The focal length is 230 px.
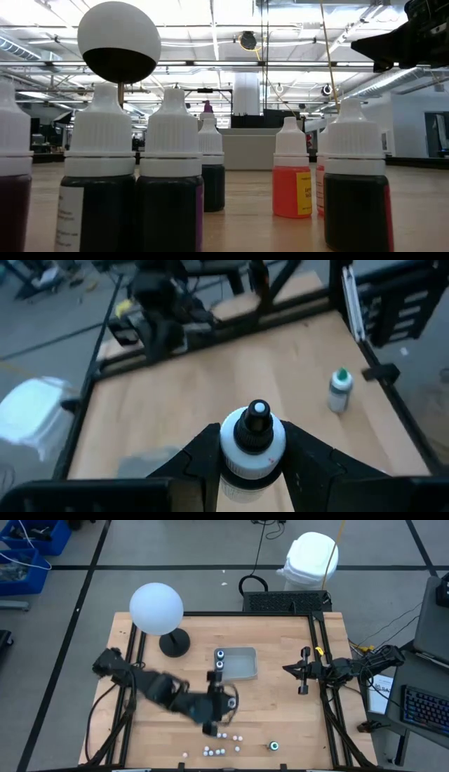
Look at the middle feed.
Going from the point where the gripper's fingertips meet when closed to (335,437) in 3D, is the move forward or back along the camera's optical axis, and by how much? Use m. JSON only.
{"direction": "forward", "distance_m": 0.299}

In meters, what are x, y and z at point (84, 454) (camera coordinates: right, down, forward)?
(-0.359, 0.169, 0.571)

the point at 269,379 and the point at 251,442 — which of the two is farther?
the point at 269,379

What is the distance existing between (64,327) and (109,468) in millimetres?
3157

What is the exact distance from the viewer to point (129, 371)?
0.688 metres

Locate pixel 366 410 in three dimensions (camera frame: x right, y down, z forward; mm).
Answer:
(257, 41, 415)

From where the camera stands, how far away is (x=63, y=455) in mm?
581

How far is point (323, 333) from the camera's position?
53.9 cm

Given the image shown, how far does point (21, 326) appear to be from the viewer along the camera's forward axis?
3.342m

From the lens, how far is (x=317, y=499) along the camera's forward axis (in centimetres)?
6.8

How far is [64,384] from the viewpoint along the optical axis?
1.190 m

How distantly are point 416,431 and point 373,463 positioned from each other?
0.091 metres

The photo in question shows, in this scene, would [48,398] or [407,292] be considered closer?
[407,292]

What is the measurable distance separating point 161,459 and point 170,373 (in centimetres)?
28.2

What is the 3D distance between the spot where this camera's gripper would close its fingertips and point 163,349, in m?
0.288

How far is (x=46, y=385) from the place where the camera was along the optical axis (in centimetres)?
120.8

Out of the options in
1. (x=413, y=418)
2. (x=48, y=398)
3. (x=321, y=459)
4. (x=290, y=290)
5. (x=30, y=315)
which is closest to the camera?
(x=321, y=459)

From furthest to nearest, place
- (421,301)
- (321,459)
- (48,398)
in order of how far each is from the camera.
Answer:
(48,398) → (421,301) → (321,459)

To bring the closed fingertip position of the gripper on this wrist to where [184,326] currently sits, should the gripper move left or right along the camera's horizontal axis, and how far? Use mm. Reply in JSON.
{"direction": "left", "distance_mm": 80}

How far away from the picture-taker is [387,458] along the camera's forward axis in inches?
14.40

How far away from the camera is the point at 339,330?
0.527 m

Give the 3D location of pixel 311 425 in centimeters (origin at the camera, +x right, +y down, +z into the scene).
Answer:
(16.2, 7.0, 43.4)

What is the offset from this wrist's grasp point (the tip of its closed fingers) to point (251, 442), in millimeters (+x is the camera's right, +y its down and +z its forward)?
(-1, 0, -29)

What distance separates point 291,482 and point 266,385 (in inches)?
17.04

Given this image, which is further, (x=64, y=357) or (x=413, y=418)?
(x=64, y=357)

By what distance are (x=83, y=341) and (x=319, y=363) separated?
112.69 inches

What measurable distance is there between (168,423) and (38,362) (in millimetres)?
3044
